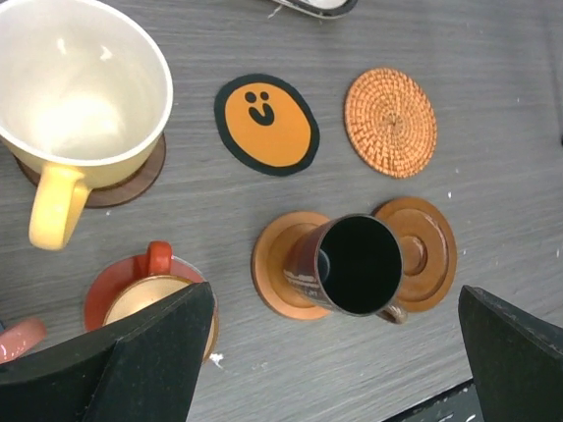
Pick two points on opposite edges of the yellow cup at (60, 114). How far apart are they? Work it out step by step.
Actual size: about 7.9 cm
Endpoints: (0, 139), (169, 69)
Size in pixels = sqrt((169 - 0)^2 + (139 - 69)^2) = 183 px
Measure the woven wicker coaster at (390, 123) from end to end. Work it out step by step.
Actual size: about 10.8 cm
Endpoints: (372, 69), (409, 177)
Size in pixels = sqrt((409 - 372)^2 + (177 - 69)^2) = 114 px
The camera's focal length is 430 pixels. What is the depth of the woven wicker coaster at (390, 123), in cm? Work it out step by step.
Distance from the camera = focal length * actual size / size in pixels = 430 * 10.8 / 114 = 40.7 cm
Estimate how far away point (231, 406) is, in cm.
31.6
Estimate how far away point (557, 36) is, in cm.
56.7
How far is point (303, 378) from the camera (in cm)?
34.7
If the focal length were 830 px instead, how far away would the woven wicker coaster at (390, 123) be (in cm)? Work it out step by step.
Distance from the camera = focal length * actual size / size in pixels = 830 * 10.8 / 114 = 78.6 cm
